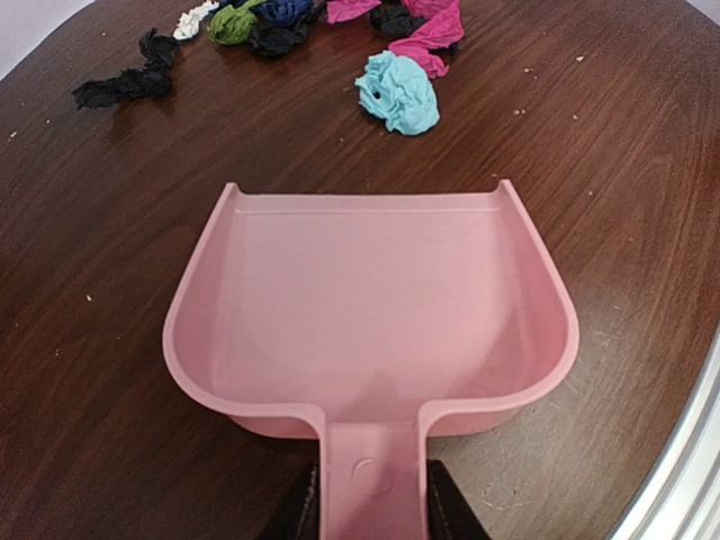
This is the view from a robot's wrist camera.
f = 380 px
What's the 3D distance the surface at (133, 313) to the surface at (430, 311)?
15.1 cm
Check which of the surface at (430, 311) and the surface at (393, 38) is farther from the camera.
the surface at (393, 38)
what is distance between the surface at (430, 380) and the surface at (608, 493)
11.7 cm
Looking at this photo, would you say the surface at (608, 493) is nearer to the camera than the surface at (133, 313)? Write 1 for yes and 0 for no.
1
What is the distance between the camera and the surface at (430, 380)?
12.9 cm
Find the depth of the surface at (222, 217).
15.6 cm
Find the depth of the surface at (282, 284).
15.2 cm
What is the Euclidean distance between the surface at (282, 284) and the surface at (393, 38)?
20.2 cm
